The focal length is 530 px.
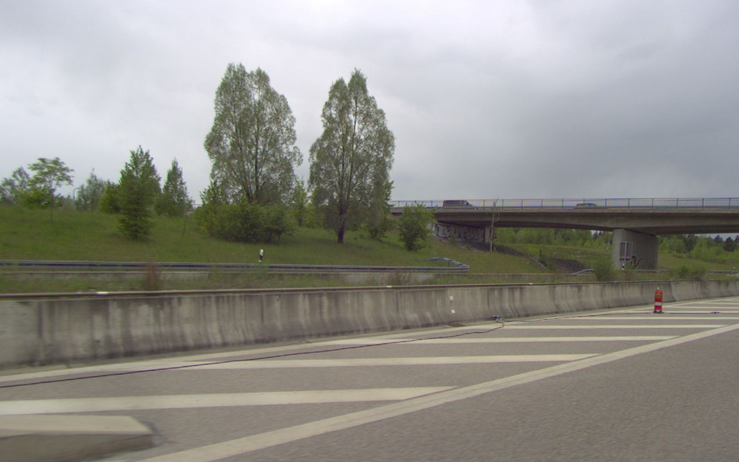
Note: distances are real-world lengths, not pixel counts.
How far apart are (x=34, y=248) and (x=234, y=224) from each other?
47.2ft

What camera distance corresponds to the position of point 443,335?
1082 cm

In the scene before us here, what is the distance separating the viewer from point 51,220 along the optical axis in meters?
31.8

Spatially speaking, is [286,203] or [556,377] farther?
[286,203]

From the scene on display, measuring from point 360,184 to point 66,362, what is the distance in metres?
39.9

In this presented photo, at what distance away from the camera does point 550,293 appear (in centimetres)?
1641

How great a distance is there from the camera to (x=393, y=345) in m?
9.27

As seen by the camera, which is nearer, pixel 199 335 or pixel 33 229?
pixel 199 335

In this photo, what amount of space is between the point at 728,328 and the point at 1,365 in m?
15.3

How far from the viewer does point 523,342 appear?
402 inches

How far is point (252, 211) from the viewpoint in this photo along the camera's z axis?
38865 millimetres

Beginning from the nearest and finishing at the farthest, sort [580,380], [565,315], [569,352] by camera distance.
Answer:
[580,380] → [569,352] → [565,315]

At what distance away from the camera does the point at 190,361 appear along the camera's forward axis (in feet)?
24.0

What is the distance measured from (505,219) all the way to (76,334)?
71187 millimetres

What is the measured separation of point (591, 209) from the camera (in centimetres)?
6799

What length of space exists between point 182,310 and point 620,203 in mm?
67779

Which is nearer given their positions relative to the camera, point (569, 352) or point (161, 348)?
point (161, 348)

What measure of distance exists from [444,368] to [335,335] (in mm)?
3119

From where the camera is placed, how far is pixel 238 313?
8928mm

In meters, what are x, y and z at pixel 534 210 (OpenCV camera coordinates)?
(21.49, -2.53, 70.92)

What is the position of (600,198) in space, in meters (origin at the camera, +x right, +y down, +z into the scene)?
(28.63, -3.78, 67.80)

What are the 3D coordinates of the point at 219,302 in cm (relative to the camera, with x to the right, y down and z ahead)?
(-250, 115, 872)

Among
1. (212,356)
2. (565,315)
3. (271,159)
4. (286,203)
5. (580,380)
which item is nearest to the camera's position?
(580,380)
